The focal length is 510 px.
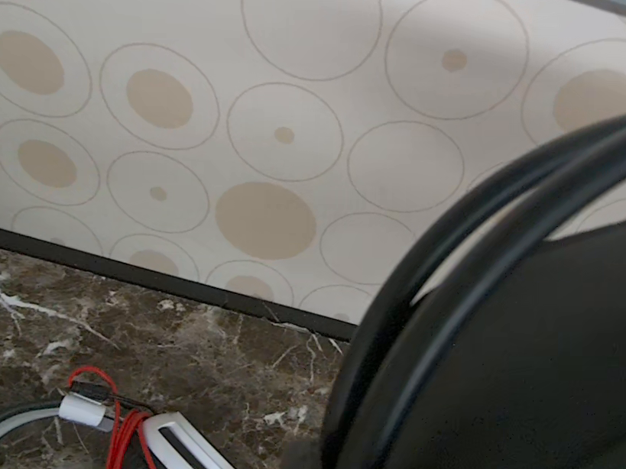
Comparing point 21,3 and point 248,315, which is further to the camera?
point 248,315

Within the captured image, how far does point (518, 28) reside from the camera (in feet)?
1.131

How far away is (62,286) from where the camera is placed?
21.62 inches

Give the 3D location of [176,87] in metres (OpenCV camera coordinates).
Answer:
(-0.115, -0.118, 0.431)

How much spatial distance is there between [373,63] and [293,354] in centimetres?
30.4

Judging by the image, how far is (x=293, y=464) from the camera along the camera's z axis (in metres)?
0.091

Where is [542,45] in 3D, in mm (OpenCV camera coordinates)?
(165, -128, 351)

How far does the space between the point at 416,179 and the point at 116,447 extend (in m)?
0.313

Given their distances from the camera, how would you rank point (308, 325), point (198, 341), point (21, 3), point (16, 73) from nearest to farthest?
point (21, 3)
point (16, 73)
point (198, 341)
point (308, 325)

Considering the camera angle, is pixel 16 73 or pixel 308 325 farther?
pixel 308 325

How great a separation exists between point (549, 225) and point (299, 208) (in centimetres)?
44.2

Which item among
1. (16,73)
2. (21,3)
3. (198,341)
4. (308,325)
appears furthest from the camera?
(308,325)

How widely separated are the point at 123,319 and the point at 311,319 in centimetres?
20.1

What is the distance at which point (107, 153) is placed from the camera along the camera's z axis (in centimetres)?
49.7

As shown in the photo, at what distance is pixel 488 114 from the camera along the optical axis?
40.0 centimetres

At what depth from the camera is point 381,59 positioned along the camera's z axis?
38.2 centimetres

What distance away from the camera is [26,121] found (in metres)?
0.482

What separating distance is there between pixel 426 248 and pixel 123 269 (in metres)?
0.543

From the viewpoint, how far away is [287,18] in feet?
1.211

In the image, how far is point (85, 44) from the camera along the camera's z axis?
0.413 m

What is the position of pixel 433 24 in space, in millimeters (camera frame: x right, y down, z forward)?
(87, -142, 354)

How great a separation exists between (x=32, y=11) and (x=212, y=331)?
1.062 feet

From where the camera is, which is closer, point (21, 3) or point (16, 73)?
point (21, 3)
